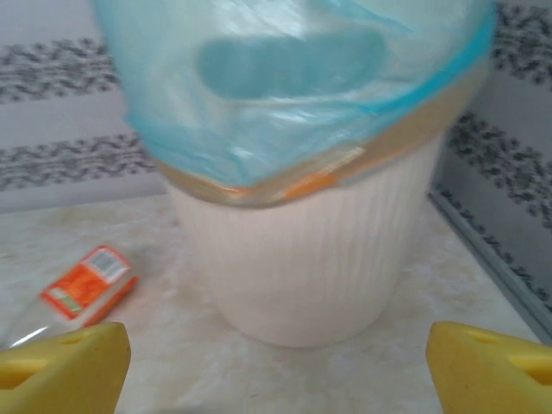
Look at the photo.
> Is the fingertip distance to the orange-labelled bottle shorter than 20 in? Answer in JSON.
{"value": true}
